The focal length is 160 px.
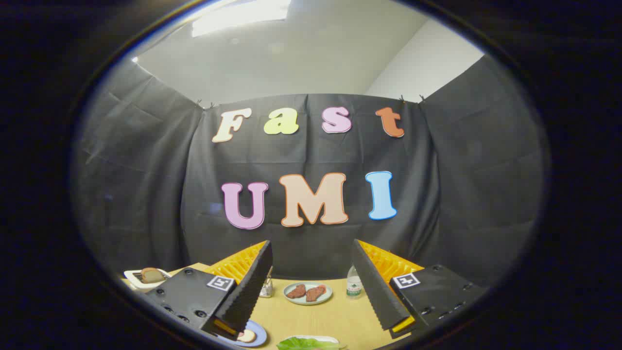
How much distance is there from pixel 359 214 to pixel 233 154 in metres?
0.830

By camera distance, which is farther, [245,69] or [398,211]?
[245,69]

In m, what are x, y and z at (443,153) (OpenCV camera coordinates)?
(0.875, -0.215, 0.813)

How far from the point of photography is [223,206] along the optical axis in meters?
0.794

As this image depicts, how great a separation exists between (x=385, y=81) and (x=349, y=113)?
4.300ft

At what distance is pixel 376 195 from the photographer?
2.779 feet

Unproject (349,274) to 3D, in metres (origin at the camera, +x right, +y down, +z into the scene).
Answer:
(0.123, 0.387, 0.475)

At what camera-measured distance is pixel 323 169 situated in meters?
0.864

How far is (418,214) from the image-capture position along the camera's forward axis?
2.679ft

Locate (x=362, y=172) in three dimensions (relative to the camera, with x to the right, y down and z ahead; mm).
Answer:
(270, -58, 877)

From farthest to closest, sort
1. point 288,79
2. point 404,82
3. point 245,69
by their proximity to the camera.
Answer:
point 288,79
point 245,69
point 404,82

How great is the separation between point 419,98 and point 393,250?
1433mm

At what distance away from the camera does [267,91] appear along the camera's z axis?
201.1cm

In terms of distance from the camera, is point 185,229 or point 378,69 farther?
point 378,69

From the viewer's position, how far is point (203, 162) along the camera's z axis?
83.9 centimetres

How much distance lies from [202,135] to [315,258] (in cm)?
116.8

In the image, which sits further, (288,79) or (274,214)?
(288,79)

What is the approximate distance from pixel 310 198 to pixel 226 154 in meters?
0.596

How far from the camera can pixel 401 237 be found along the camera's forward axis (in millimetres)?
785

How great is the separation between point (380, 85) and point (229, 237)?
2.504 m

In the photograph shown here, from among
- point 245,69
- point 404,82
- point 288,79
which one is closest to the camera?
point 404,82

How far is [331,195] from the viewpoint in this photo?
833 mm

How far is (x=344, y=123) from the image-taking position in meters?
0.945
